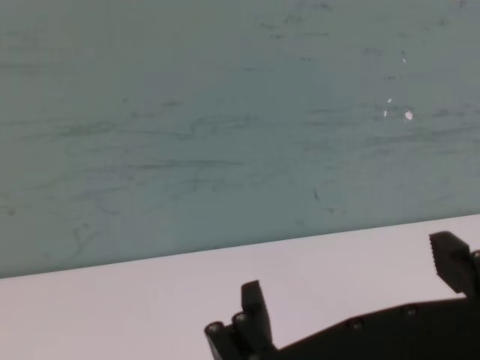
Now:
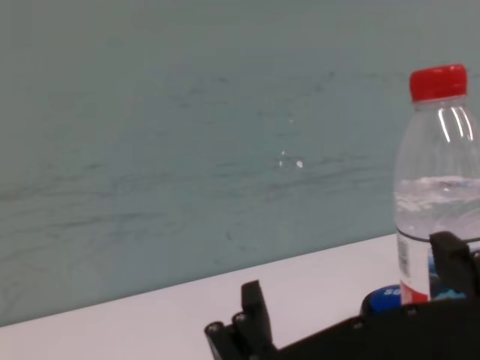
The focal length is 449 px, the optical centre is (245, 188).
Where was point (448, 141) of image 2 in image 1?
out of view
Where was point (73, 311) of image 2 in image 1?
[142, 260]
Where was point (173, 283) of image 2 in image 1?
[249, 242]
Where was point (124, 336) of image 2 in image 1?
[193, 293]
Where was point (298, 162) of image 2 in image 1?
[408, 113]
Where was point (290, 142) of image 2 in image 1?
[400, 89]
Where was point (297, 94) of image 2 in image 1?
[415, 28]
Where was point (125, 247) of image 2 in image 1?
[200, 198]
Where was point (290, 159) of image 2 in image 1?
[398, 109]
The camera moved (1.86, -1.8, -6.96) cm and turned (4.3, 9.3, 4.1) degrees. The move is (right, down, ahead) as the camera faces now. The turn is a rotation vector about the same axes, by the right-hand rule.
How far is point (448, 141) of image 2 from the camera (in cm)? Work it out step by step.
Same point in image 1: out of view, so can't triangulate
Depth by eye ~ 27.0 cm
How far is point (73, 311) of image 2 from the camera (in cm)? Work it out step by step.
Same point in image 1: (142, 260)
Lens distortion: small
With the camera's turn undone = (142, 260) rotated by (-4.3, -9.3, -4.1) degrees = (66, 310)
Shift in x = 66 - 73 = -7 px, too small to triangulate
Depth by eye ~ 52.8 cm
